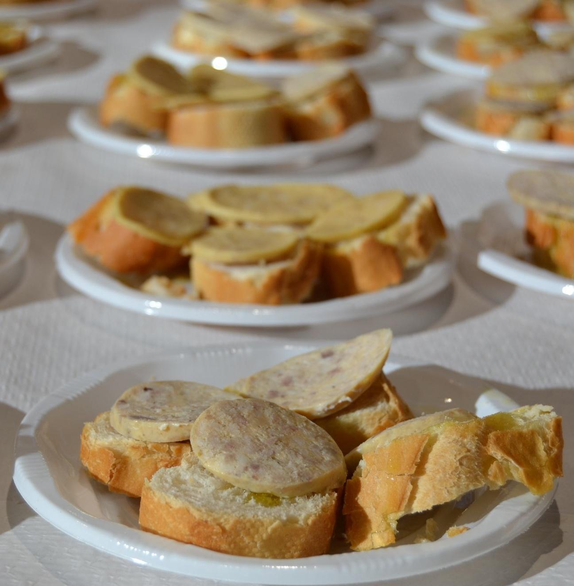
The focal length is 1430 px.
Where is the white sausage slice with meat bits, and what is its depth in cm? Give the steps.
Pixel: (321, 376)
Endpoints: (226, 389), (387, 355)
Apparent size = √((387 − 226)² + (389 − 355)²) = 165 px
True size ≈ 5.9 cm
Depth = focal length × true size ÷ apparent size = 1430 × 5.9 ÷ 165 = 51.1 cm
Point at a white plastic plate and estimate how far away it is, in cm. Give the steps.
Pixel: (249, 312)
Endpoints: (61, 277), (442, 288)
Apparent size = √((442 − 61)² + (288 − 277)²) = 381 px
True size ≈ 16.5 cm
Depth = focal length × true size ÷ apparent size = 1430 × 16.5 ÷ 381 = 61.9 cm
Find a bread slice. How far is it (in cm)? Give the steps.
Pixel: (450, 468)
Endpoints: (343, 507), (561, 428)
Apparent size = √((561 − 343)² + (507 − 428)²) = 232 px
True size ≈ 7.3 cm
Depth = focal length × true size ÷ apparent size = 1430 × 7.3 ÷ 232 = 45.0 cm
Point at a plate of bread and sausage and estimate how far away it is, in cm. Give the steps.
Pixel: (289, 464)
Endpoints: (18, 456), (559, 469)
Apparent size = √((559 − 18)² + (469 − 456)²) = 541 px
True size ≈ 17.4 cm
Depth = focal length × true size ÷ apparent size = 1430 × 17.4 ÷ 541 = 46.0 cm
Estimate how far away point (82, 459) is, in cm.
48.8
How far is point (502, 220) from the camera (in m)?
0.73
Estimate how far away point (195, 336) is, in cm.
62.8
